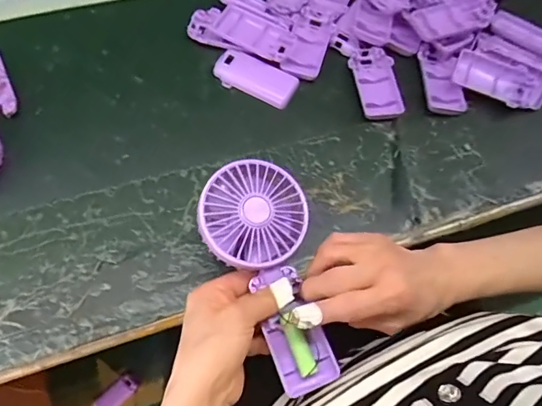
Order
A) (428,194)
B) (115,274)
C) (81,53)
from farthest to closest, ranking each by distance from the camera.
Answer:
(81,53) > (428,194) > (115,274)

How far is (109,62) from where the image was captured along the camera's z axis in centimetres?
53.4

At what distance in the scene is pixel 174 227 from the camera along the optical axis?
45.7 centimetres

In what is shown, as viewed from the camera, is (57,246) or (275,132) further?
(275,132)

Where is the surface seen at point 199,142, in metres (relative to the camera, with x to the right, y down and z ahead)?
(-0.077, -0.064, 0.495)

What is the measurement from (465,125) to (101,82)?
0.417 m

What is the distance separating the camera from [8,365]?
0.396 m

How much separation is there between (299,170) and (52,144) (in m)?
0.261

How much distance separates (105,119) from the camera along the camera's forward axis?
1.632 feet

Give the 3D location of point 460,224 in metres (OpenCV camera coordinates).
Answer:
(0.196, 0.023, 0.481)

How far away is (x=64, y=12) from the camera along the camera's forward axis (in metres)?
0.564

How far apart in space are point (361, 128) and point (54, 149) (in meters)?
0.329

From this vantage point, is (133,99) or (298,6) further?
(298,6)

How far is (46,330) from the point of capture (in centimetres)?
40.6

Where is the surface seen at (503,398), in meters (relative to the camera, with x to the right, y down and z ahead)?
(0.125, 0.105, 0.251)

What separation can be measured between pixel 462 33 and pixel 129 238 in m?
0.446

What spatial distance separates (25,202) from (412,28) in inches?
18.93

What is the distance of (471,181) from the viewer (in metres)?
0.504

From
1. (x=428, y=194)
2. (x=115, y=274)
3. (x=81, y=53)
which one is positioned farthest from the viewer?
(x=81, y=53)

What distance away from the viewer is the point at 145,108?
505 millimetres

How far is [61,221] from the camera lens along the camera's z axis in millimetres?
450

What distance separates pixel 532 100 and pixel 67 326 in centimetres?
54.8

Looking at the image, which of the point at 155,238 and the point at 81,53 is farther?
the point at 81,53
